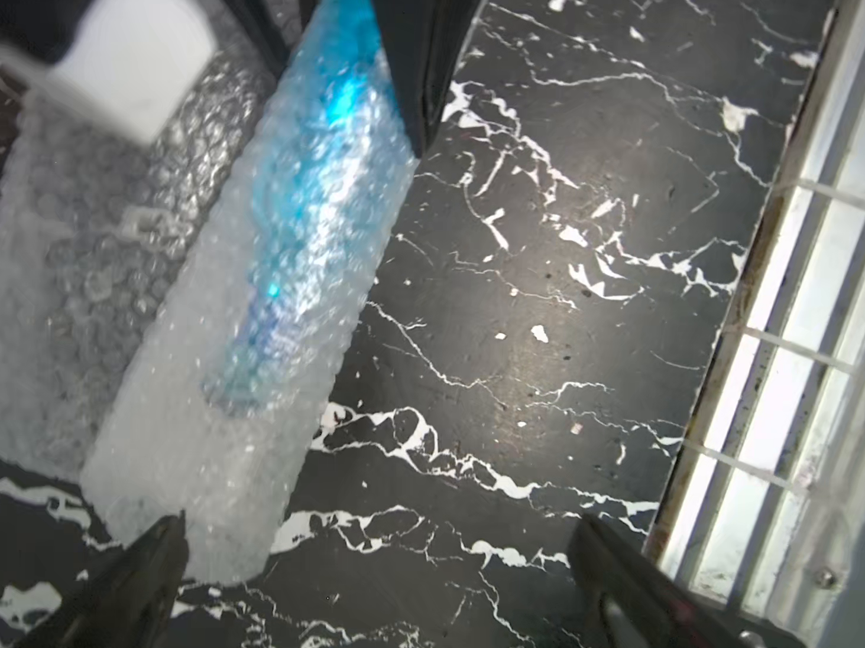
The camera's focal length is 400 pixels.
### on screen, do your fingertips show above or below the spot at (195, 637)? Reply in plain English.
In the photo, the fingertips are above the spot at (195, 637).

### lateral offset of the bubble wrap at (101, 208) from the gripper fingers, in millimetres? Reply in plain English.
The side offset from the fingertips to the bubble wrap at (101, 208) works out to 139 mm left.

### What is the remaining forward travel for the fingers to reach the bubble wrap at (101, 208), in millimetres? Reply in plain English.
For the fingertips to be even with the bubble wrap at (101, 208), the arm must advance 136 mm.

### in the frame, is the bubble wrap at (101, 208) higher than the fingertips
Yes.

